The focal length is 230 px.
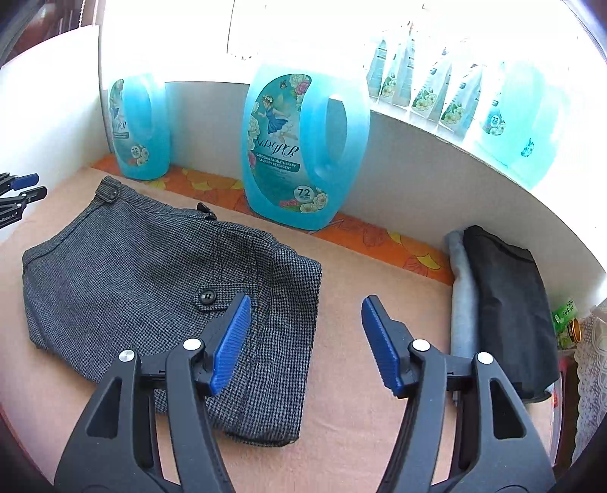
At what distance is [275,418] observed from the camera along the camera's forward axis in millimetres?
134

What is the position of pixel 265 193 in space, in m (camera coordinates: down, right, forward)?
(-0.065, -0.054, 0.319)

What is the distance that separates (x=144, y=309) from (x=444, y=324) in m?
0.356

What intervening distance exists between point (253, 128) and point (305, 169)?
8.3cm

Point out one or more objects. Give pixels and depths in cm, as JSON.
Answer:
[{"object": "tan table", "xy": [404, 295], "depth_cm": 28.5}, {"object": "folded grey houndstooth pants", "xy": [167, 280], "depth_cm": 22.2}]

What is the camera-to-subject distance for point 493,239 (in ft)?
0.955

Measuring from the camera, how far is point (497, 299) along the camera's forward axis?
0.706 ft

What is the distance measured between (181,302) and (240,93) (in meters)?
0.300

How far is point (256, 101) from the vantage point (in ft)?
0.778

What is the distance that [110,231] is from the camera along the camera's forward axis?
0.788 feet

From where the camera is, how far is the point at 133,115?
293mm

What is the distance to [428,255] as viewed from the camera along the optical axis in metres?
0.356

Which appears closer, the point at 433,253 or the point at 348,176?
the point at 348,176

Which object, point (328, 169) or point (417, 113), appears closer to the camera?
point (328, 169)

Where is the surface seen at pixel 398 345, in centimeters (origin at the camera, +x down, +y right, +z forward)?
(3.9, 3.5, 7.5)

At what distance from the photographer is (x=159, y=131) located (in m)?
0.332

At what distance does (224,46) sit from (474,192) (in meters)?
0.539

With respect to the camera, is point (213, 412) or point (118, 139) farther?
point (118, 139)
